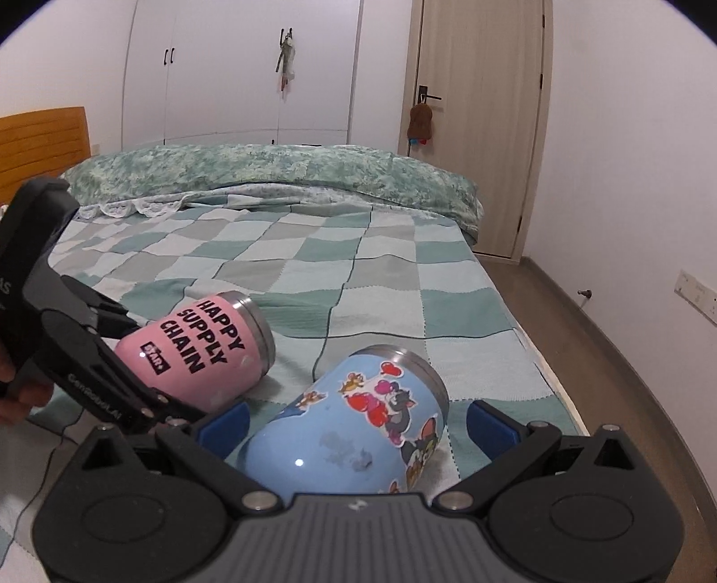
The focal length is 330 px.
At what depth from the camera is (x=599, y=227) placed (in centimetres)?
126.2

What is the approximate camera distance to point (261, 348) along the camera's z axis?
0.240 meters

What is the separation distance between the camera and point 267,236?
0.604 metres

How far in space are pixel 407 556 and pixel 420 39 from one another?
2.204 metres

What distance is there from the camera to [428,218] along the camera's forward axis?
0.739 meters

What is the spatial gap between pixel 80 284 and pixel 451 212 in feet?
2.762

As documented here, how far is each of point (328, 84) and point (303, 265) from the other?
1.727 metres

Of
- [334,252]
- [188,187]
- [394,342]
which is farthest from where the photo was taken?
[188,187]

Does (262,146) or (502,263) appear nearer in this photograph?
(262,146)

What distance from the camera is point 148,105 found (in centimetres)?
158.9

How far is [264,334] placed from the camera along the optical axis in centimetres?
24.5

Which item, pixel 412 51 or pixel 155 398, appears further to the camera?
pixel 412 51

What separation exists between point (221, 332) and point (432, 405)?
145 millimetres

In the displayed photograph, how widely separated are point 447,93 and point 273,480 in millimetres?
2106

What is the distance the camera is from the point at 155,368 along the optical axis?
17.0 centimetres

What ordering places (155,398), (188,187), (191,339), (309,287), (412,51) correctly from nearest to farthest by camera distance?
(155,398) < (191,339) < (309,287) < (188,187) < (412,51)

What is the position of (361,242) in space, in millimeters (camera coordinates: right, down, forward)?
(-4, -139, 564)

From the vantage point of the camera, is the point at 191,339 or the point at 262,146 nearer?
the point at 191,339

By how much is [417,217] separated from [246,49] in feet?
5.975

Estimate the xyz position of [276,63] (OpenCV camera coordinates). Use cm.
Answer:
(-52.8, -156.3, 151.2)

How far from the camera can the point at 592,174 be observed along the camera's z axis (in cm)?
126.4

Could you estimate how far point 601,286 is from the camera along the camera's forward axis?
49.55 inches

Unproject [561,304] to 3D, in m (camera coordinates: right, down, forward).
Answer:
(1.076, -0.099, 1.584)
